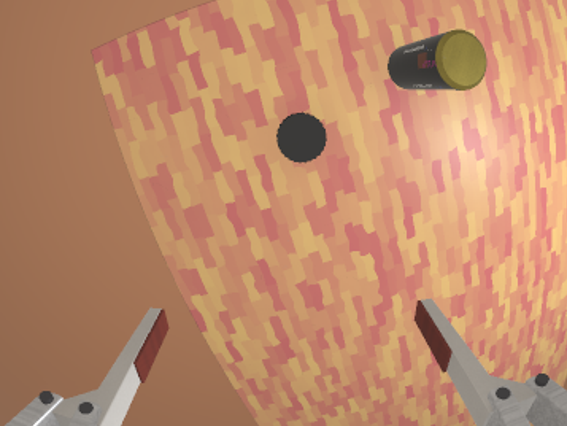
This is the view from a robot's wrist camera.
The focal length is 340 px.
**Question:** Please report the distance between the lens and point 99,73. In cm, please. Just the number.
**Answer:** 35.3

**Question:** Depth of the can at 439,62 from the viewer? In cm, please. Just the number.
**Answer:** 24.0

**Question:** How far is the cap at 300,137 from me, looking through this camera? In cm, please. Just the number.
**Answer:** 37.4

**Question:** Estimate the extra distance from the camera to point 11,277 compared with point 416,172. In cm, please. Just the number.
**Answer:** 95.7

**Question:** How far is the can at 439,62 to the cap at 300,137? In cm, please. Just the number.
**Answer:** 17.6

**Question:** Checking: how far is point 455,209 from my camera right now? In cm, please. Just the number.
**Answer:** 42.7

